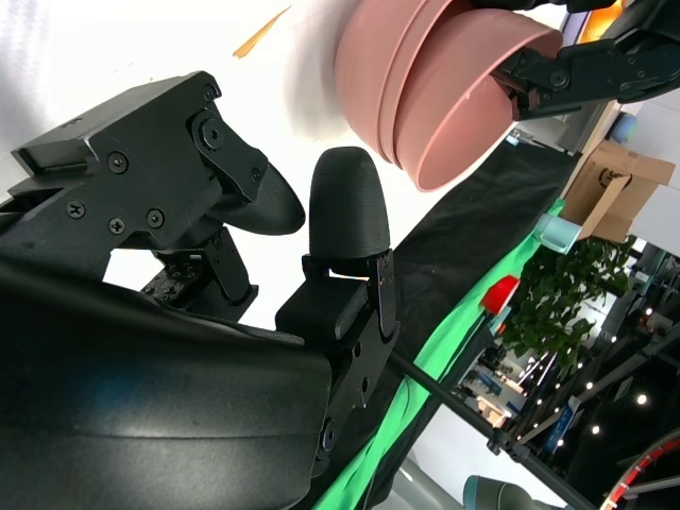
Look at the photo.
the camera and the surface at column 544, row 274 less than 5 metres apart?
Yes.
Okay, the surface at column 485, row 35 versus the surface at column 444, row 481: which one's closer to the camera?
The surface at column 485, row 35.
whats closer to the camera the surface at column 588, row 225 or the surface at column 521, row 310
The surface at column 588, row 225.
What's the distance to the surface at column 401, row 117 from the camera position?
~0.25 metres.
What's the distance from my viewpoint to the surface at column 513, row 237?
~0.90 metres.
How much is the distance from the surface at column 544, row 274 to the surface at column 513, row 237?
~2.92 metres.
